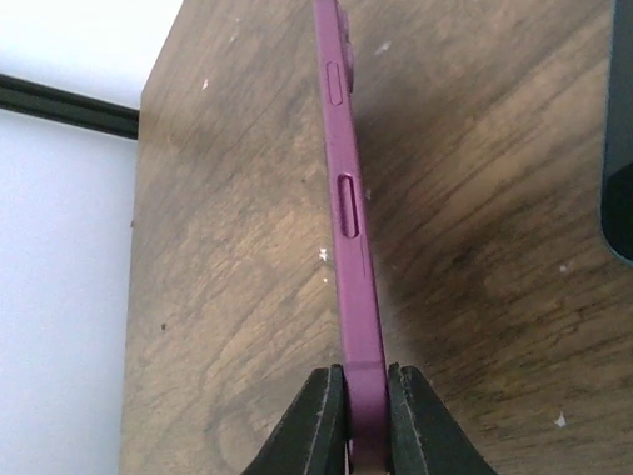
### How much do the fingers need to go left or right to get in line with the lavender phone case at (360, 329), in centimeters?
0.1 cm to the left.

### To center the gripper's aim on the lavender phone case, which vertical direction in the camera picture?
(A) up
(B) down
(A)

